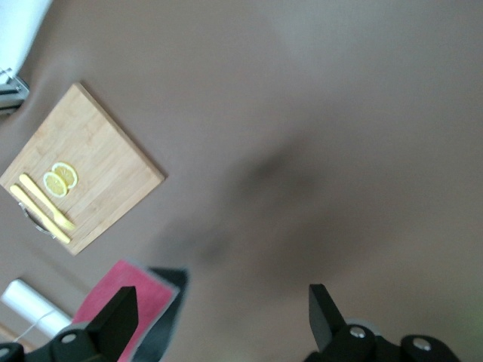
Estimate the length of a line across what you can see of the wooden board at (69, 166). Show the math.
Physical span: about 23.5 cm
Opposite edges: (37, 130), (117, 219)
Span in pixels = sqrt((117 - 37)^2 + (219 - 130)^2) = 120 px
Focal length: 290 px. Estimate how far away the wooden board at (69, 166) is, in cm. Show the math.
Depth = focal length * physical span / span in pixels = 290 * 23.5 / 120 = 56.8 cm
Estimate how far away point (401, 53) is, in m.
0.420
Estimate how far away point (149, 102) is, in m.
0.525
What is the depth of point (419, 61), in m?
0.419
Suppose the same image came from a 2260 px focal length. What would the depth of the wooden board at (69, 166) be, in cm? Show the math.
Depth = focal length * physical span / span in pixels = 2260 * 23.5 / 120 = 442.6 cm
